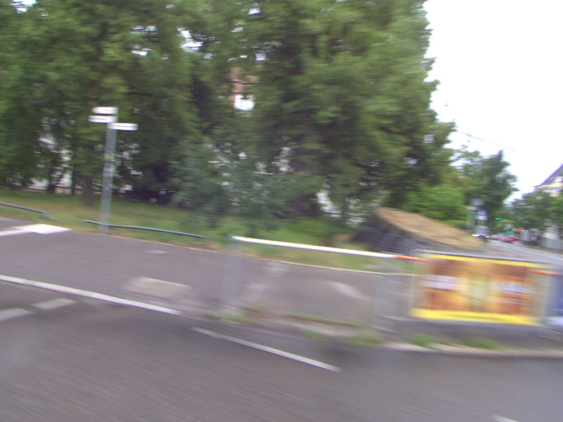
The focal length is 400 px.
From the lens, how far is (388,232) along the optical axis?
12.1 m

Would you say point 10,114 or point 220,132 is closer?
point 10,114

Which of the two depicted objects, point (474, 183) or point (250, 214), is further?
point (474, 183)

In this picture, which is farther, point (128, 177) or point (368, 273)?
point (128, 177)

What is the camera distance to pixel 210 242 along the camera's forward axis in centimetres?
955

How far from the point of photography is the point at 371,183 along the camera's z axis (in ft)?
73.3

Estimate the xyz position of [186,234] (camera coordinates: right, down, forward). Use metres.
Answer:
(-2.44, 0.58, 10.05)

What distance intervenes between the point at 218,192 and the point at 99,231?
3.17m

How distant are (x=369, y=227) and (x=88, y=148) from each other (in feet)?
30.0

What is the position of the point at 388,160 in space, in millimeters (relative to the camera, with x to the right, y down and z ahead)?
(2892, -1318, 11208)

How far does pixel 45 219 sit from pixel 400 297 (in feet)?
29.4

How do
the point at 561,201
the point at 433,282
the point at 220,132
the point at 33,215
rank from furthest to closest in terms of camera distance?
the point at 561,201, the point at 220,132, the point at 33,215, the point at 433,282

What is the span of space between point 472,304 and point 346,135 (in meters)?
6.34

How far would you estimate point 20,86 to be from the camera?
11.1 m

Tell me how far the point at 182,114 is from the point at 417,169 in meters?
11.9

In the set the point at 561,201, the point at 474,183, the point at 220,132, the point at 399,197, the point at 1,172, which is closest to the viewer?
the point at 1,172

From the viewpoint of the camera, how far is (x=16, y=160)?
14338mm

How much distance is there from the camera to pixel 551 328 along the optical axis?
6053mm

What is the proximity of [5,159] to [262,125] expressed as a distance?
26.5 feet

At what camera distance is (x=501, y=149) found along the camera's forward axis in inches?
1362

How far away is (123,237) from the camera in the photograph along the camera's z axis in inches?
368

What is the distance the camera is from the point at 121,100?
1157 cm

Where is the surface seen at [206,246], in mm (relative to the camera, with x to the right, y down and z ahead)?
(-1778, 824, 9394)
